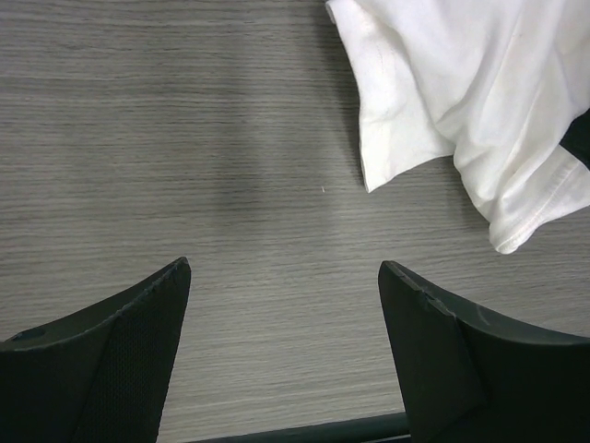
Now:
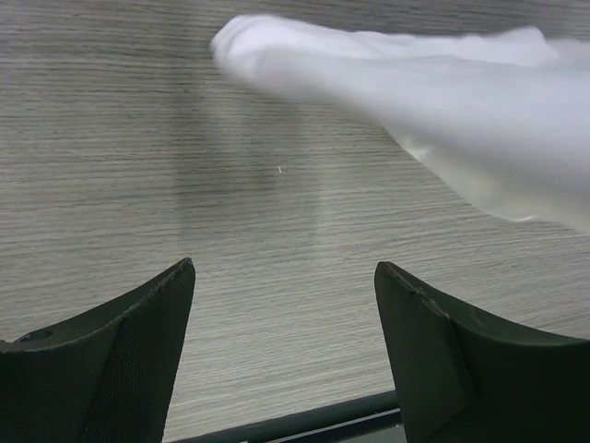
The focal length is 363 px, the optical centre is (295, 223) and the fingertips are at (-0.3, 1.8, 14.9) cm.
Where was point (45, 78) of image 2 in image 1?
[133, 114]
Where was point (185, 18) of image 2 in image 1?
[245, 62]
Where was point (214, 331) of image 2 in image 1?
[260, 336]
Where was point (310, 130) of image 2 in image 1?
[350, 154]
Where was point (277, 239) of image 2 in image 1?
[319, 252]
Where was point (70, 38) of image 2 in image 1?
[153, 81]
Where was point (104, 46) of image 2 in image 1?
[179, 87]
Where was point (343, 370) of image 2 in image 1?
[381, 383]
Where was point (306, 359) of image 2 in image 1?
[345, 369]
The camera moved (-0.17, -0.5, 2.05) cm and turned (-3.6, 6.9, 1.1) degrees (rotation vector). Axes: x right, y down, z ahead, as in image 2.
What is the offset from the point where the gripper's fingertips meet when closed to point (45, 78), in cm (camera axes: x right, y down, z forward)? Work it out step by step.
In image 1: (133, 114)
Lens distortion: small
Without the rotation = (133, 114) rotated by (3.6, -6.9, -1.1) degrees = (70, 84)
Disparity in x = 70 - 45 = 25 px
Pixels from centre = 70 - 295 = -225 px
Depth = (focal length × move right - pixels from centre × move ahead) / disparity = (363 × (-0.17) - (-225) × 2.05) / 25 = (-61.71 - (-461.25)) / 25 = 399.54 / 25 = 16.0 cm
Right of the camera ≈ -11.2 cm
Down from the camera ≈ -6.5 cm
Offset = (right, down, depth) - fingertips = (-11.2, -6.5, 16.0) - (-0.3, 1.8, 14.9) = (-10.9, -8.3, 1.1) cm
If I closed now, would that point be between the fingertips? no
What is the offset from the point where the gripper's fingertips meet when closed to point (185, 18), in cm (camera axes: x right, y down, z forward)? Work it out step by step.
In image 1: (245, 62)
Lens distortion: small
Without the rotation = (245, 62) rotated by (3.6, -6.9, -1.1) degrees = (194, 31)
Disparity in y = 31 - 18 = 13 px
Pixels from centre = 31 - 223 = -192 px
Depth = (focal length × move down - pixels from centre × move ahead) / disparity = (363 × (-0.5) - (-192) × 2.05) / 13 = (-181.5 - (-393.6)) / 13 = 212.1 / 13 = 16.3 cm
Right of the camera = (x - centre x) × depth / focal length = (185 - 295) × 16.3 / 363 = -4.9 cm
Down from the camera = (y - centre y) × depth / focal length = (18 - 223) × 16.3 / 363 = -9.2 cm
Offset = (right, down, depth) - fingertips = (-4.9, -9.2, 16.3) - (-0.3, 1.8, 14.9) = (-4.6, -11.0, 1.4) cm
If I closed now, would that point be between the fingertips? no
